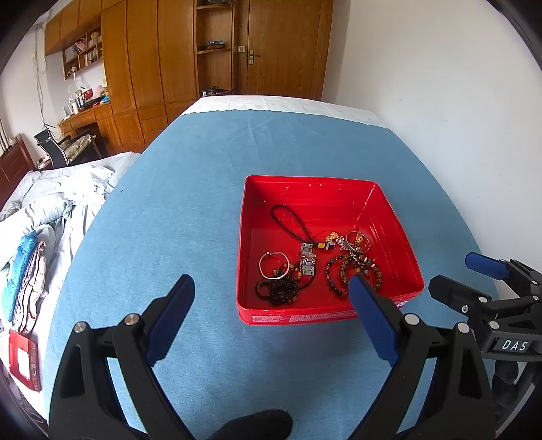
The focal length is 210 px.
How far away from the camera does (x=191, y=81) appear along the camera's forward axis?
1549 mm

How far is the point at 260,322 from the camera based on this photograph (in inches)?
9.28

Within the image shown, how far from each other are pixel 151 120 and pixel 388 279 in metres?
2.44

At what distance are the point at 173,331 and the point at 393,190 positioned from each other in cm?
54.4

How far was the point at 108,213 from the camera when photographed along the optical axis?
36.1 cm

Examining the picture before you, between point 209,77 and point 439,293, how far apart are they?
2.43 meters

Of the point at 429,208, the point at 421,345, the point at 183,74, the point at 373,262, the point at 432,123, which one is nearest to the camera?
the point at 421,345

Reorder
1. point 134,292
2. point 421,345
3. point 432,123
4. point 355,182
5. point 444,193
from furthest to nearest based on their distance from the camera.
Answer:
point 432,123, point 444,193, point 355,182, point 134,292, point 421,345

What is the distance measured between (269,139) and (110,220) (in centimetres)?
47.6

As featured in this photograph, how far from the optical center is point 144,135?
1.92m

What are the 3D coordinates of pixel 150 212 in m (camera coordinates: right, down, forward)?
(-0.243, -0.019, 0.369)

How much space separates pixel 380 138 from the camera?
70.9 centimetres

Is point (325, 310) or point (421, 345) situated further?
point (325, 310)

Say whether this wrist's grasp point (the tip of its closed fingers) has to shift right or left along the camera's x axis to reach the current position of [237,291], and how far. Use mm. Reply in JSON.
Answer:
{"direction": "left", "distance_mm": 36}

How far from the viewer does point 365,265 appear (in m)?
0.31

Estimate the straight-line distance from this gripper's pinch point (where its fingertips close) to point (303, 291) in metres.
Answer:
0.17

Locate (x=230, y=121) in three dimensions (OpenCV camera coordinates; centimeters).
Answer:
(-14.7, -36.1, 67.7)

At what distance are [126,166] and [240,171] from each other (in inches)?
42.20

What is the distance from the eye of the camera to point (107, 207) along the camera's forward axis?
1.225ft

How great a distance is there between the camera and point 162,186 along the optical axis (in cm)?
42.2

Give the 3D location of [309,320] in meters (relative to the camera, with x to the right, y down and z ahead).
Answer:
(0.047, 0.123, 0.237)

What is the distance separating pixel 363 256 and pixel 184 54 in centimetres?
211.1

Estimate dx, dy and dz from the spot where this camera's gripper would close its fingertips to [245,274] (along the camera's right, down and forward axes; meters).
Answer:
(-0.037, 0.040, 0.158)

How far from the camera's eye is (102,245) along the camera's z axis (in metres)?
0.31

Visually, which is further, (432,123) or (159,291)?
(432,123)

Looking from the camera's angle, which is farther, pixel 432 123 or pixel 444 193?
pixel 432 123

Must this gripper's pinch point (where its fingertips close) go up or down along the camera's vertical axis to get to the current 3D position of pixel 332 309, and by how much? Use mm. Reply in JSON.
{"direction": "down", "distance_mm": 61}
